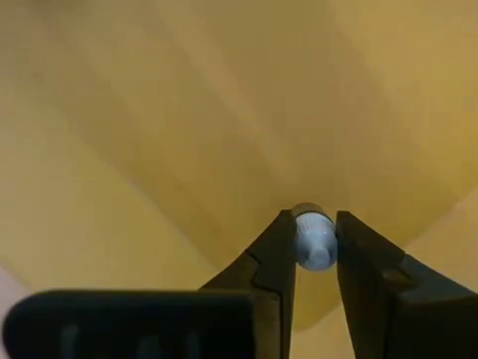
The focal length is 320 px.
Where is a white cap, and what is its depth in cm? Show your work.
Position in the image: (316, 225)
Edge pixels: (316, 212), (316, 270)
Size in the image = 270 - 212 = 58 px
Actual size ≈ 1.7 cm
Distance from the camera = focal length · actual size / size in the image = 320 · 1.7 / 58 = 9.4 cm
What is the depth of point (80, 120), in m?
0.13
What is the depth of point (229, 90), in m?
0.13
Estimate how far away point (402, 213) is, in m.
0.15
